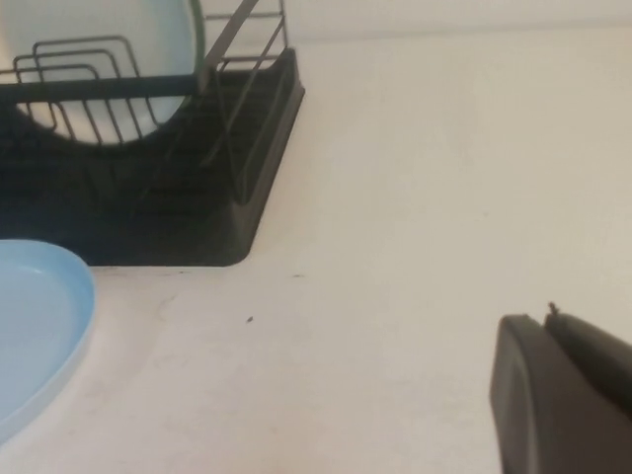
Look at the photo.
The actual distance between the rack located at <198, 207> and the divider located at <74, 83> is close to 12cm.
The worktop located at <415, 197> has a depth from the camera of 46cm.
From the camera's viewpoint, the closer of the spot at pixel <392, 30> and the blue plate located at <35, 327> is the blue plate located at <35, 327>.
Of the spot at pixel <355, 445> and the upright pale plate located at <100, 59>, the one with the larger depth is the upright pale plate located at <100, 59>.
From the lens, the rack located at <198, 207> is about 41cm away.
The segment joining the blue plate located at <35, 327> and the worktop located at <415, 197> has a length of 28cm.
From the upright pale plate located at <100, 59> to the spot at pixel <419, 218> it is 28cm.
